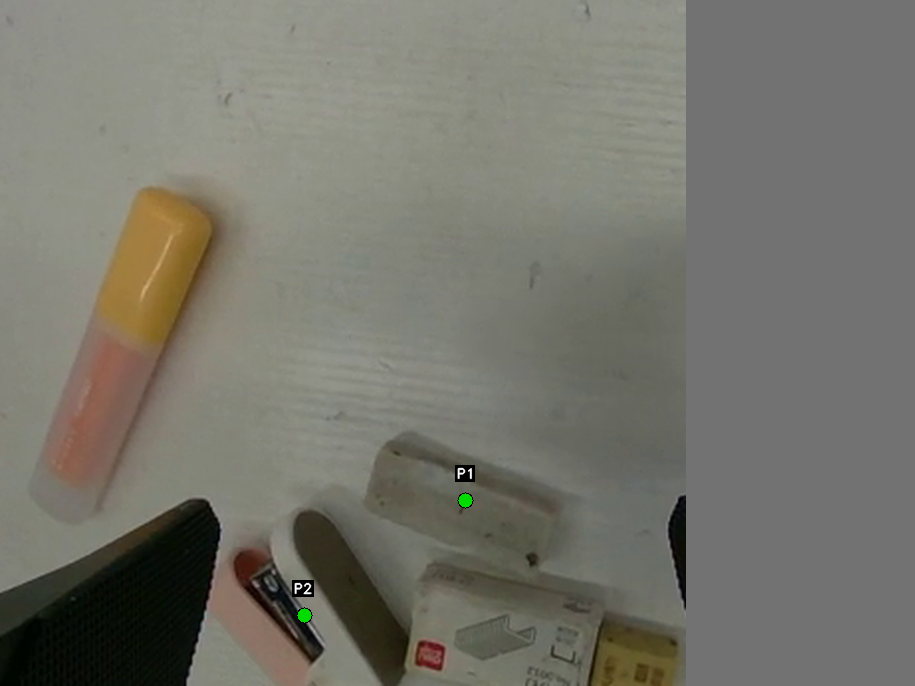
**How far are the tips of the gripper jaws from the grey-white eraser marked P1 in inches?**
2.8 inches

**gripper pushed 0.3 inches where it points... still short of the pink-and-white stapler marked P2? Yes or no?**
Yes

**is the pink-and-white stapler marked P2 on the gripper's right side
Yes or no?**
No

